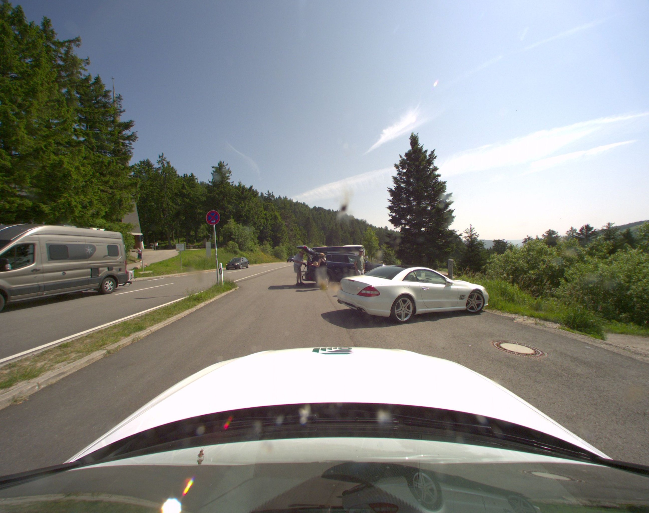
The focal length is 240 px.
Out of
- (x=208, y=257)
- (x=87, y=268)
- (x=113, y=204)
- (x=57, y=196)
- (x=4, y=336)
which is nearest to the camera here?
(x=4, y=336)

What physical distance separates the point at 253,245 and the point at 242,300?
166ft

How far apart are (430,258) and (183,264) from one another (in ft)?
88.1

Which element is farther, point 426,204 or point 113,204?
point 113,204

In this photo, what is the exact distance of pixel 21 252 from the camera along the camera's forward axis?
23.9 ft

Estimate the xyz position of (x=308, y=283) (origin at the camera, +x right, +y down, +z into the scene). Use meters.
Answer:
(-1.07, 1.46, 12.49)

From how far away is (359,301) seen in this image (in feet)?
18.2

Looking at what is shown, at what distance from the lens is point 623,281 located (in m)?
10.6

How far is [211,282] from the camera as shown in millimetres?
13970

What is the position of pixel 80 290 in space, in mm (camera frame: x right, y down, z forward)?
(-9203, 1307, 9003)

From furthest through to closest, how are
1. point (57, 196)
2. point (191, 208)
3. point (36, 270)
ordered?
point (191, 208) → point (57, 196) → point (36, 270)

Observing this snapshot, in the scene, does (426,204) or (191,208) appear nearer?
(426,204)

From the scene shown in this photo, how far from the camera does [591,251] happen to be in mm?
16464

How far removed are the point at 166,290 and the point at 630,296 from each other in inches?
751

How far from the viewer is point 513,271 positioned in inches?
777

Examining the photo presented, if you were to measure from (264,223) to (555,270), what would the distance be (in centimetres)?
7057

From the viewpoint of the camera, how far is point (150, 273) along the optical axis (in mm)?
21258

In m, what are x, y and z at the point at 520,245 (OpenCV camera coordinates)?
(17.12, -0.85, 21.66)

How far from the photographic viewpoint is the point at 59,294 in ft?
26.9

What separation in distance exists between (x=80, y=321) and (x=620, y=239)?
3354 cm

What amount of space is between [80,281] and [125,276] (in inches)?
90.0

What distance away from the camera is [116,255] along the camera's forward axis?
34.7 ft

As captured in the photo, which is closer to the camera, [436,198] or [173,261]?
[436,198]
